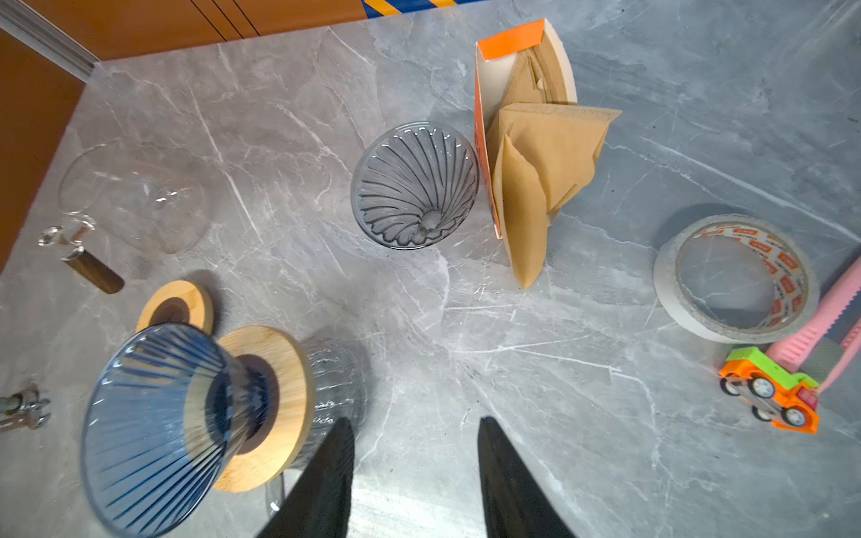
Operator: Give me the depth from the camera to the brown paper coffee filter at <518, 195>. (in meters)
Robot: roughly 0.232 meters
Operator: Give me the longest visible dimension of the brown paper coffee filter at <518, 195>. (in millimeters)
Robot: roughly 117 millimeters
